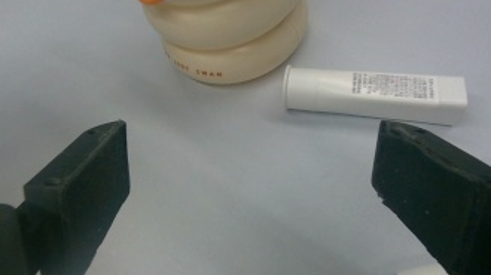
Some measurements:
Query: Pushing the tube from its right side in the image, would it travel toward the edge or the middle of the photo?
Result: The middle.
Query: Suppose the photo fades out column by column, beginning on the right. Is the tube gone before the middle of the picture?
Result: Yes.
